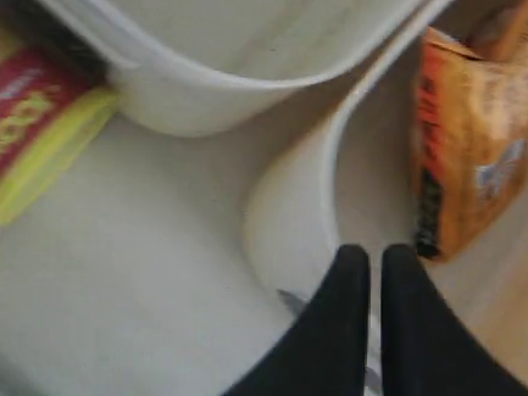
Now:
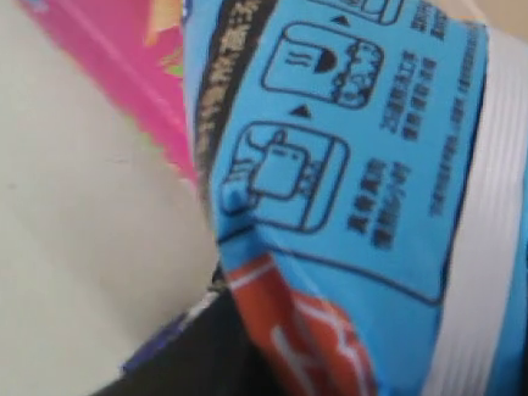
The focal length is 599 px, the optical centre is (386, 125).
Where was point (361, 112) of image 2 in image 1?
out of view
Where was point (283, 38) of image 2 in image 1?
out of view
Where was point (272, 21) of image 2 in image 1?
out of view
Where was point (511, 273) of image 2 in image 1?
moved
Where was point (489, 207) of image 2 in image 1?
out of view
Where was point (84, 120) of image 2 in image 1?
out of view
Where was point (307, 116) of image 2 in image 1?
out of view
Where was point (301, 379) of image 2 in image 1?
moved
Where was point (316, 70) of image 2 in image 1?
out of view
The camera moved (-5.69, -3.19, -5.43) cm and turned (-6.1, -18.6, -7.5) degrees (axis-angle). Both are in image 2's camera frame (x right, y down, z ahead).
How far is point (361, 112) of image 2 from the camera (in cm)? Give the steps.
In image 1: out of view, so can't triangulate
Depth by eye ≈ 8.3 cm
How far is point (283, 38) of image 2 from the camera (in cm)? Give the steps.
In image 1: out of view, so can't triangulate
Depth by eye ≈ 8.7 cm
